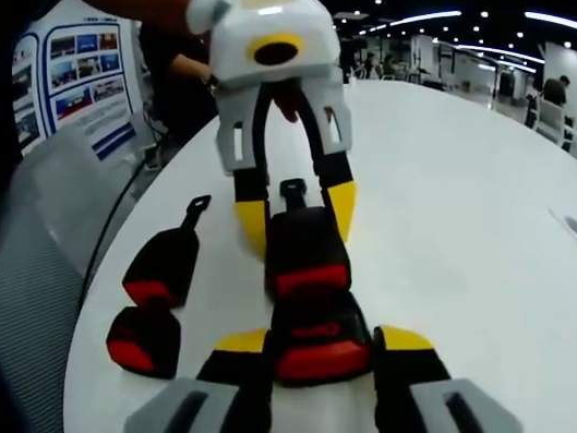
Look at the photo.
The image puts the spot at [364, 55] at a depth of 439.6 cm.
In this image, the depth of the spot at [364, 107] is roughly 56.3 cm.
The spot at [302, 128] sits 44.9 cm from the camera.
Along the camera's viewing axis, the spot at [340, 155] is 15.3 cm out.
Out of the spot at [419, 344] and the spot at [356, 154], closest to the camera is the spot at [419, 344].
